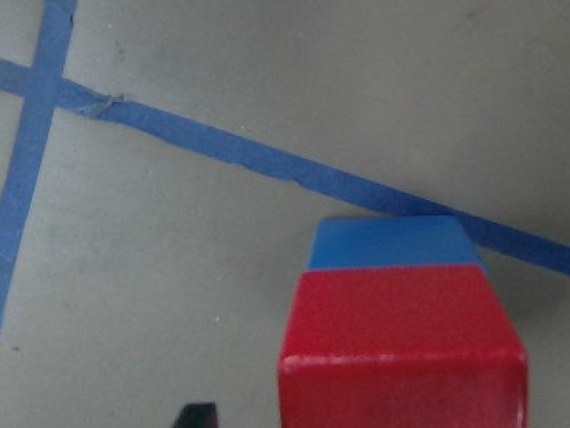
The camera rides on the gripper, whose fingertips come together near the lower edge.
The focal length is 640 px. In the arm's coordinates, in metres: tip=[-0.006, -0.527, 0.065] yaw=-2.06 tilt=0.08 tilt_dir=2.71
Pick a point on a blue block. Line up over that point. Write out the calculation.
Blue block: pixel (418, 239)
Going straight down, the gripper lands at: (407, 419)
Gap right in the picture ≈ 0.006 m
Gap up in the picture ≈ 0.035 m
Picture right, in the arm's axes = (cos(yaw), sin(yaw)) = (cos(-2.06), sin(-2.06)) = (-0.470, -0.883)
Picture up, in the arm's axes = (-sin(yaw), cos(yaw)) = (0.883, -0.470)
Move = gap right * picture right + gap up * picture up = 0.006 * (-0.470, -0.883) + 0.035 * (0.883, -0.470) = (0.028, -0.022) m
New position = tip + move = (-0.006, -0.527) + (0.028, -0.022) = (0.022, -0.549) m
Length of the move = sqrt(0.028^2 + (-0.022)^2) = 0.036 m
Already lined up (within 0.02 m)? 0.036 >= 0.02, so no
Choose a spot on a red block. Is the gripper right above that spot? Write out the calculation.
Red block: pixel (403, 366)
Going straight down, the gripper lands at: (407, 419)
Gap right in the picture ≈ -0.003 m
Gap up in the picture ≈ 0.027 m
Picture right, in the arm's axes = (cos(yaw), sin(yaw)) = (cos(-2.06), sin(-2.06)) = (-0.470, -0.883)
Picture up, in the arm's axes = (-sin(yaw), cos(yaw)) = (0.883, -0.470)
Move = gap right * picture right + gap up * picture up = -0.003 * (-0.470, -0.883) + 0.027 * (0.883, -0.470) = (0.025, -0.010) m
New position = tip + move = (-0.006, -0.527) + (0.025, -0.010) = (0.019, -0.537) m
Length of the move = sqrt(0.025^2 + (-0.010)^2) = 0.027 m
Lined up (within 0.02 m)? 0.027 >= 0.02, so no
